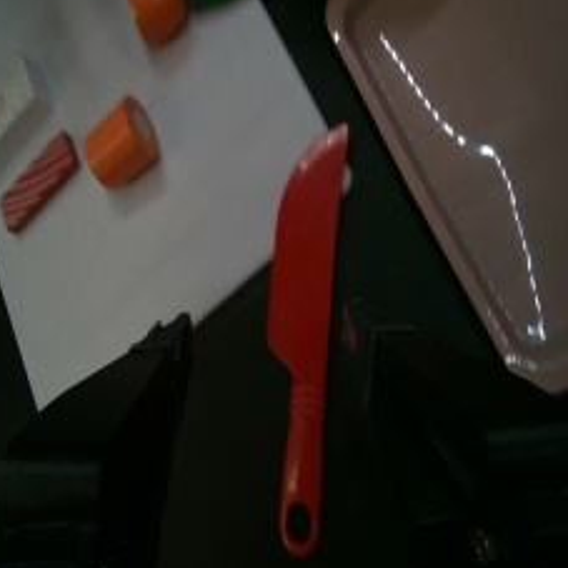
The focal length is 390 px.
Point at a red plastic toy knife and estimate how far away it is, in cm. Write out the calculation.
Location: (306, 311)
Edges: (265, 336), (328, 340)
Size in the image = sqrt((328 - 265)^2 + (340 - 336)^2) = 63 px
Real size: about 4.0 cm
Distance = focal length * real size / size in the image = 390 * 4.0 / 63 = 24.8 cm
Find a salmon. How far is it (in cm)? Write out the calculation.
Location: (38, 181)
Edges: (26, 171), (52, 195)
Size in the image = sqrt((52 - 26)^2 + (195 - 171)^2) = 35 px
Real size: about 2.9 cm
Distance = focal length * real size / size in the image = 390 * 2.9 / 35 = 32.3 cm
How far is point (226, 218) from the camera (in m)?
0.28
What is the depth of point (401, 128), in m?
0.24
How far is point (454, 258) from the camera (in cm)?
21.8
